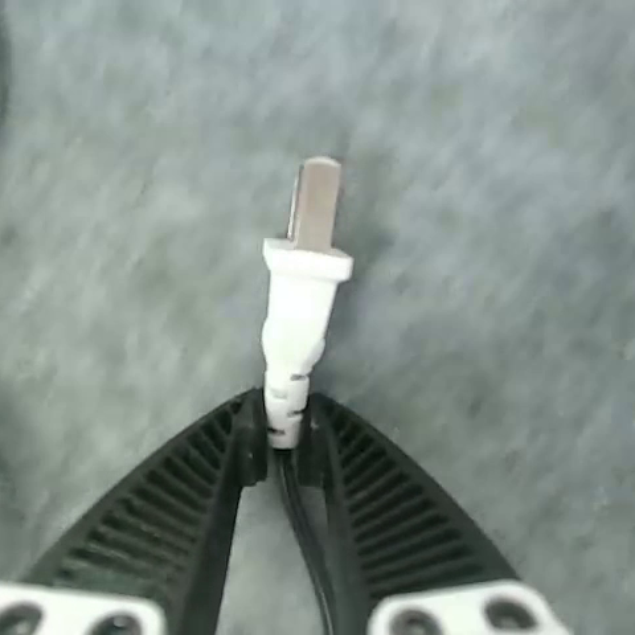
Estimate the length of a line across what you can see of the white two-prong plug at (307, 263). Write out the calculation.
True size ≈ 4.9 cm
Edges: (304, 408), (310, 157)
Size in pixels = √((310 - 304)² + (408 - 157)²) = 251 px
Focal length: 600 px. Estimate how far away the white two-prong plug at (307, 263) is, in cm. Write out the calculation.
Distance from the camera = focal length × true size / size in pixels = 600 × 4.9 / 251 = 11.7 cm
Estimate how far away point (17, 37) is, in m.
0.131
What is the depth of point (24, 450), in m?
0.127
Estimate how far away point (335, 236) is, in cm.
12.8
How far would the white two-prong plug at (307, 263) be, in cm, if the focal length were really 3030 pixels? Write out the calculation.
Distance from the camera = focal length × true size / size in pixels = 3030 × 4.9 / 251 = 59.2 cm
